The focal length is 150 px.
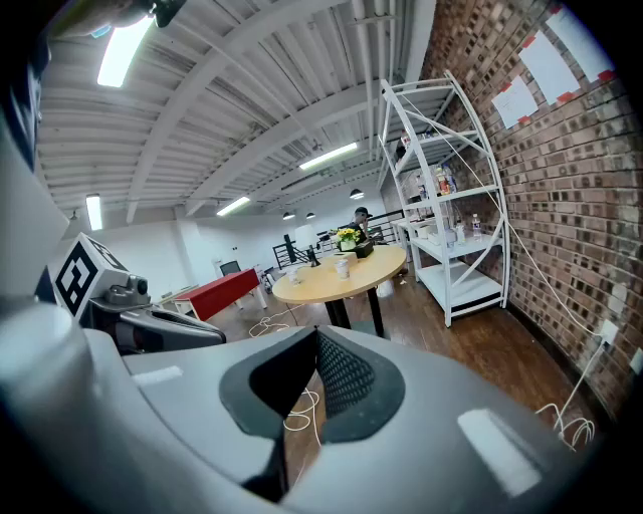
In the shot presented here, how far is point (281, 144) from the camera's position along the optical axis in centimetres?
210.1

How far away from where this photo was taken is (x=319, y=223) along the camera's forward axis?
5.085 metres

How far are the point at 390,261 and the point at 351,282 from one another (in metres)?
0.288

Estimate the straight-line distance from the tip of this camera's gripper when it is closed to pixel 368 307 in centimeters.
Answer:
173.5

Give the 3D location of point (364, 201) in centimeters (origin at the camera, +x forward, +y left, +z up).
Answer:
(472.2, -143.6, 176.9)

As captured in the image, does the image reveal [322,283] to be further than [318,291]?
Yes

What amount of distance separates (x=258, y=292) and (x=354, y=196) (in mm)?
3971

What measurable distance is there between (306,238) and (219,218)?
15.866 ft

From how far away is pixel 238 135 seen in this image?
1.865 m

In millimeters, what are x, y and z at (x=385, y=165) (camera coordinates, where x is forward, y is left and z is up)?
(3836, -1881, 2614)

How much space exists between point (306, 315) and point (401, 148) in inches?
86.11

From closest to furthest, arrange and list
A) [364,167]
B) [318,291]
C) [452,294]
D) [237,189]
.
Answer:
[318,291]
[452,294]
[237,189]
[364,167]

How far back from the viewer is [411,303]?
1429mm

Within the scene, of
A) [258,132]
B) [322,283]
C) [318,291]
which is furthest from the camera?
[258,132]

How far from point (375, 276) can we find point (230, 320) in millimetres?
2652

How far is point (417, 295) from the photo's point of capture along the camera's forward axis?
1.522 metres

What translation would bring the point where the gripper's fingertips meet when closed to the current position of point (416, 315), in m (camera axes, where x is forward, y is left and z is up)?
(1.120, -0.903, -0.513)

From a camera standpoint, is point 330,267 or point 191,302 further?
point 191,302

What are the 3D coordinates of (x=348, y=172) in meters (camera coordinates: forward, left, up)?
(4.424, -0.879, 2.633)

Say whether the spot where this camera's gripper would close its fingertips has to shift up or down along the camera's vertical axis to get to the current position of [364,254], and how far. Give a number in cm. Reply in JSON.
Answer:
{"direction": "up", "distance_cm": 5.8}

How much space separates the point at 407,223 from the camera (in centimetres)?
167.9

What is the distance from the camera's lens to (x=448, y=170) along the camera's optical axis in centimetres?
82.3

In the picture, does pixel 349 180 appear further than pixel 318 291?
Yes

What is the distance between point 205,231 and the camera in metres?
3.977

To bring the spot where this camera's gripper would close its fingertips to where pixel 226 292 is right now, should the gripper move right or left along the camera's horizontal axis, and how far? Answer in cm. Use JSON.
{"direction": "left", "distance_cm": 126.8}

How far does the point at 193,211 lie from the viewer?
3340mm

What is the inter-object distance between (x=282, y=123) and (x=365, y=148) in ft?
7.068
